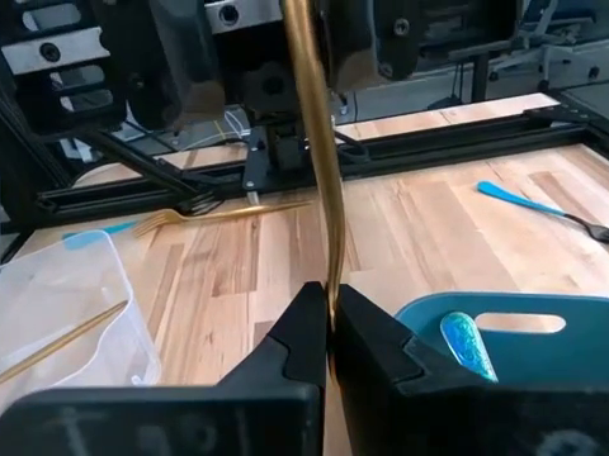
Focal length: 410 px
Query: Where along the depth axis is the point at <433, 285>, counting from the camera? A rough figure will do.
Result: Approx. 14 inches.
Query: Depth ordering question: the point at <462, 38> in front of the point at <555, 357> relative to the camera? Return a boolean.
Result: True
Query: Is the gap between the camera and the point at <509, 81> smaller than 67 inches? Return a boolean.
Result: False
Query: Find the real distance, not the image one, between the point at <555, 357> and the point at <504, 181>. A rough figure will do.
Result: Approx. 11 inches.
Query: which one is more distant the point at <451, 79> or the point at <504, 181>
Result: The point at <451, 79>.
